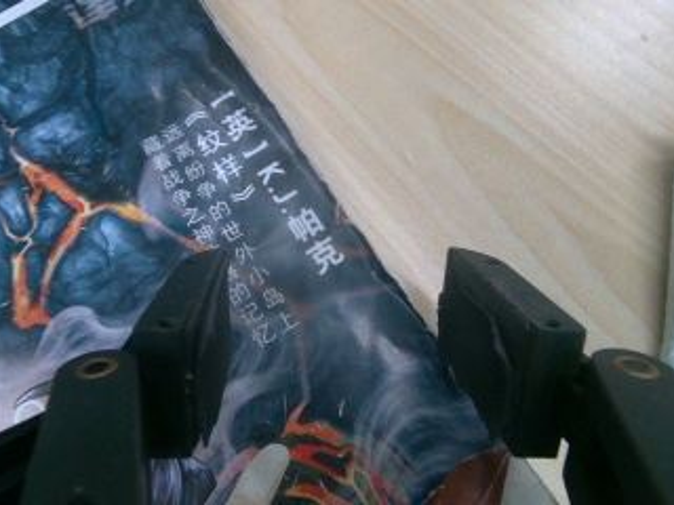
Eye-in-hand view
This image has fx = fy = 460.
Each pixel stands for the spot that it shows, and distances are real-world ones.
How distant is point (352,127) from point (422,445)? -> 87 mm
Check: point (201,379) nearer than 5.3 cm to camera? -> No
